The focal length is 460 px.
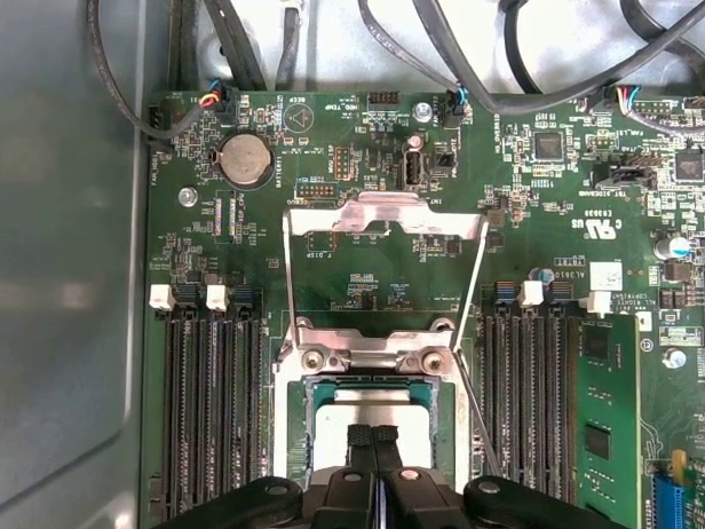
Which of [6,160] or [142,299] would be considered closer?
[6,160]

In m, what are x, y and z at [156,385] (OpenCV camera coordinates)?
(-0.077, 0.047, 0.175)

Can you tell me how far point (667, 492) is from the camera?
0.559 feet

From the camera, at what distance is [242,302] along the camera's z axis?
0.546ft

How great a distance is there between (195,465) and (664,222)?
0.691ft

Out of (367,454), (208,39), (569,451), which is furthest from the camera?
(208,39)

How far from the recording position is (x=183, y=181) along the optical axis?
182 millimetres

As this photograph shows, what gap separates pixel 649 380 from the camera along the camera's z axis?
18.0 centimetres

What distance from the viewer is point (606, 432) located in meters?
0.16

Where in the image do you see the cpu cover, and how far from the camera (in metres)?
[385,214], 0.133 metres

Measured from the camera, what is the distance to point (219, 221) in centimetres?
18.1

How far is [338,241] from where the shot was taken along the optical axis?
181 mm

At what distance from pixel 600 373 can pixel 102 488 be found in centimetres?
17.7

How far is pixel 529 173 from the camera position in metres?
0.18

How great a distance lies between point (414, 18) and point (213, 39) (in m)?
0.09

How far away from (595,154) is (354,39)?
11.4 cm

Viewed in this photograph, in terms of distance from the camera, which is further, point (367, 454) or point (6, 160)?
point (367, 454)

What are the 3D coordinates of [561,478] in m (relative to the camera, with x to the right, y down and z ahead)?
(0.081, 0.083, 0.174)
